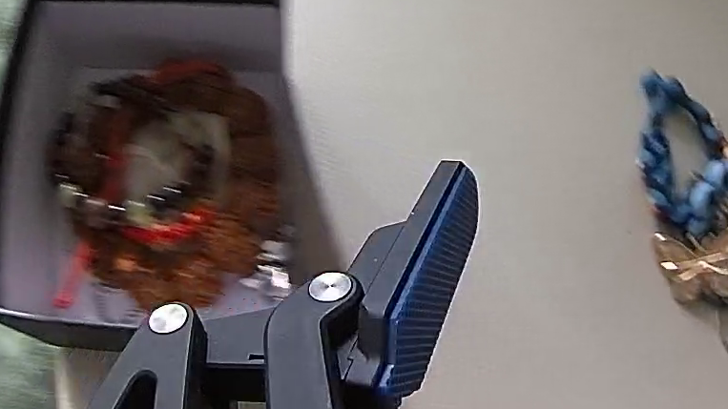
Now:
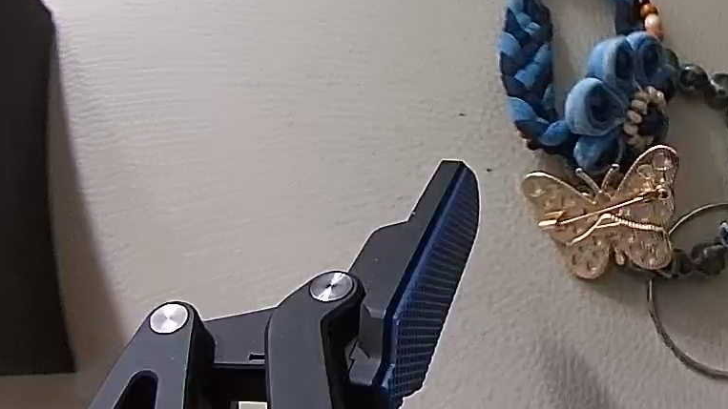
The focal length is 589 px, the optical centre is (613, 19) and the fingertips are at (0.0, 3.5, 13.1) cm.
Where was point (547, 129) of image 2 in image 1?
[675, 211]
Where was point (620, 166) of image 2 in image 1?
[713, 236]
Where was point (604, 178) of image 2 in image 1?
[703, 242]
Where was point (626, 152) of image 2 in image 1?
[715, 228]
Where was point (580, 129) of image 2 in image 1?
[699, 213]
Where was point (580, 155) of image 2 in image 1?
[692, 227]
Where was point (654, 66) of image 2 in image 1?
out of view
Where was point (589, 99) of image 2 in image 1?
[706, 195]
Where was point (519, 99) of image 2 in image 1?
[657, 191]
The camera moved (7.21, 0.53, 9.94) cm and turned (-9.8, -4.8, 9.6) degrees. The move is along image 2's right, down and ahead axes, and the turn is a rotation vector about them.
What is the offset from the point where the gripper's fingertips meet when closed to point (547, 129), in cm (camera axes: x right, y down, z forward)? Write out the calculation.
Same point in image 1: (675, 211)
Lens distortion: small
Corrected for the turn = (675, 211) rotated by (9.8, 4.8, -9.6) degrees = (744, 90)
Shift in x = 744 - 547 = 197 px
Pixels from centre = 744 - 613 = 131 px
Depth = (focal length * move right - pixels from centre * move ahead) / shift = (589 * 7.21 - 131 * 9.94) / 197 = (4246.69 - 1302.14) / 197 = 2944.55 / 197 = 14.9 cm
Right of the camera = (x - centre x) * depth / focal length = (547 - 613) * 14.9 / 589 = -1.7 cm
Down from the camera = (y - centre y) * depth / focal length = (129 - 19) * 14.9 / 589 = 2.8 cm
From the fingertips = (right, down, depth) - fingertips = (-1.7, 2.8, 14.9) - (0.0, 3.5, 13.1) = (-1.7, -0.7, 1.8) cm
Would the fingertips close on that exact spot? no
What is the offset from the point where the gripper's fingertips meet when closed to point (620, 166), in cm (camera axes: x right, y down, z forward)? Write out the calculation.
Same point in image 1: (713, 236)
Lens distortion: small
Corrected for the turn = (713, 236) rotated by (9.8, 4.8, -9.6) degrees = (785, 108)
Shift in x = 785 - 620 = 165 px
Pixels from centre = 785 - 613 = 172 px
Depth = (focal length * move right - pixels from centre * move ahead) / shift = (589 * 7.21 - 172 * 9.94) / 165 = (4246.69 - 1709.68) / 165 = 2537.01 / 165 = 15.4 cm
Right of the camera = (x - centre x) * depth / focal length = (620 - 613) * 15.4 / 589 = 0.2 cm
Down from the camera = (y - centre y) * depth / focal length = (166 - 19) * 15.4 / 589 = 3.8 cm
From the fingertips = (right, down, depth) - fingertips = (0.2, 3.8, 15.4) - (0.0, 3.5, 13.1) = (0.2, 0.3, 2.3) cm
Would the fingertips close on that exact spot? no
